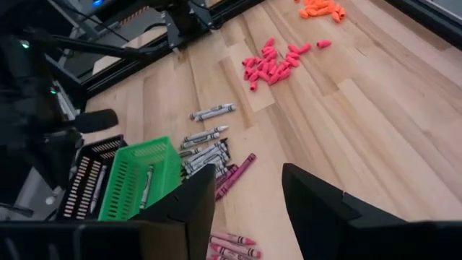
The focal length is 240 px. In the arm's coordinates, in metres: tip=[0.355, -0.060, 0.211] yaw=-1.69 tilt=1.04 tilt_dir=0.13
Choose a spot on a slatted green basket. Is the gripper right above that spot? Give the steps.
Slatted green basket: pixel (153, 152)
Spot straight below the gripper: (311, 249)
Error right in the image ≈ -0.231 m
Error up in the image ≈ 0.161 m
Image right, in the arm's axes = (cos(yaw), sin(yaw)) = (cos(-1.69), sin(-1.69)) = (-0.119, -0.993)
Image up, in the arm's axes = (-sin(yaw), cos(yaw)) = (0.993, -0.119)
Move = error right * image right + error up * image up = -0.231 * (-0.119, -0.993) + 0.161 * (0.993, -0.119) = (0.187, 0.210) m
Goal = tip + move = (0.355, -0.060) + (0.187, 0.210) = (0.542, 0.150) m
Distance to move = sqrt(0.187^2 + 0.210^2) = 0.281 m
Lined up (within 0.02 m)? 0.281 >= 0.02, so no
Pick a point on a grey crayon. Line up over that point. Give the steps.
Grey crayon: pixel (220, 107)
Spot straight below the gripper: (311, 249)
Error right in the image ≈ -0.114 m
Error up in the image ≈ 0.244 m
Image right, in the arm's axes = (cos(yaw), sin(yaw)) = (cos(-1.69), sin(-1.69)) = (-0.119, -0.993)
Image up, in the arm's axes = (-sin(yaw), cos(yaw)) = (0.993, -0.119)
Move = error right * image right + error up * image up = -0.114 * (-0.119, -0.993) + 0.244 * (0.993, -0.119) = (0.256, 0.084) m
Goal = tip + move = (0.355, -0.060) + (0.256, 0.084) = (0.611, 0.024) m
Distance to move = sqrt(0.256^2 + 0.084^2) = 0.269 m
Lined up already (within 0.02 m)? 0.269 >= 0.02, so no
